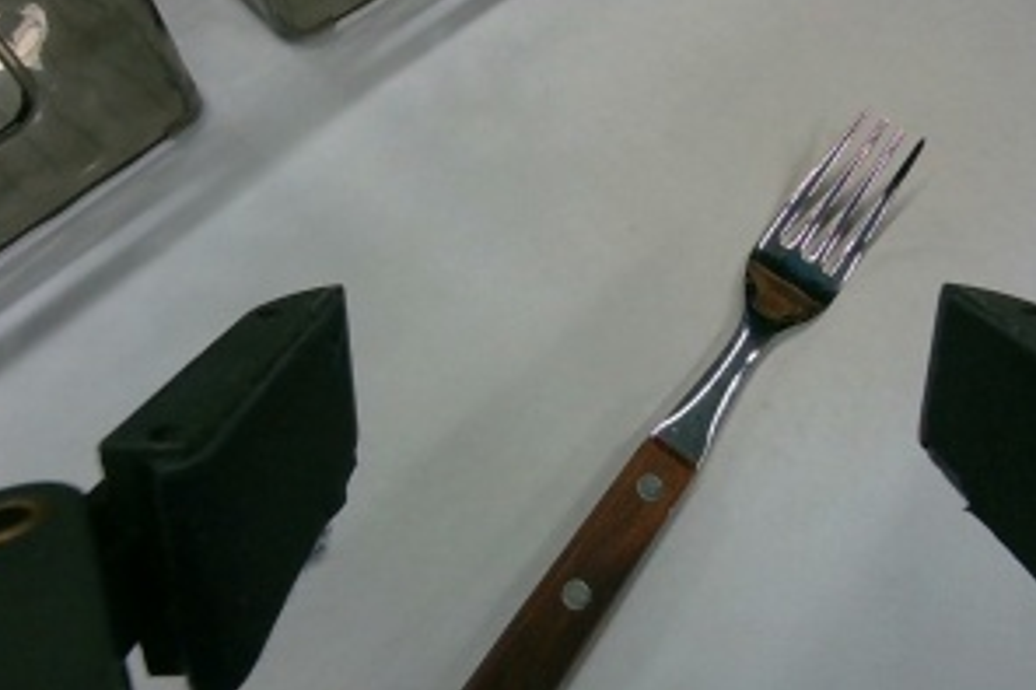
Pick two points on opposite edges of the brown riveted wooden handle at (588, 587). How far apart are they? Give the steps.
True span ≈ 1.4 cm
Edge pixels: (553, 562), (610, 603)
Span in the image = √((610 - 553)² + (603 - 562)²) = 70 px
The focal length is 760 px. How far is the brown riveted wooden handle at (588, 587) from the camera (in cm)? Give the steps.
Depth = focal length × true span / span in the image = 760 × 1.4 / 70 = 15.2 cm
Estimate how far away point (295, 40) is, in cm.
21.9
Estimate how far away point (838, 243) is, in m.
0.204
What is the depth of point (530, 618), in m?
0.152
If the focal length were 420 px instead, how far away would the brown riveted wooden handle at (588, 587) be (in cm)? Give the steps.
Depth = focal length × true span / span in the image = 420 × 1.4 / 70 = 8.4 cm
